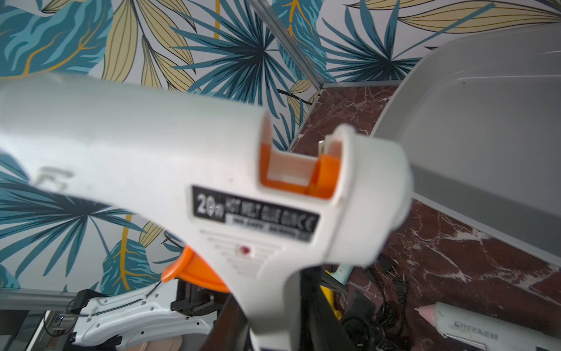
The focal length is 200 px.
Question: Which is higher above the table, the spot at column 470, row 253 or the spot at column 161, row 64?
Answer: It's the spot at column 161, row 64.

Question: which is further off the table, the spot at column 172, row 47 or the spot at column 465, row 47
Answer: It's the spot at column 172, row 47.

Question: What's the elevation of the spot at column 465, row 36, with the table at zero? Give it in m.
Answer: It's 0.093 m up.

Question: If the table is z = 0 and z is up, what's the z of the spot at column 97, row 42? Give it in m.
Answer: It's 0.600 m up.

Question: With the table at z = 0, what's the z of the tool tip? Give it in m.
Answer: I'd estimate 0.412 m.

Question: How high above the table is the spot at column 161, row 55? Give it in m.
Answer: It's 0.487 m up.

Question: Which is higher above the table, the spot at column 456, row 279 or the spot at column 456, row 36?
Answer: The spot at column 456, row 36 is higher.

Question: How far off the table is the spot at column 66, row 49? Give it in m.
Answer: Its height is 0.635 m.

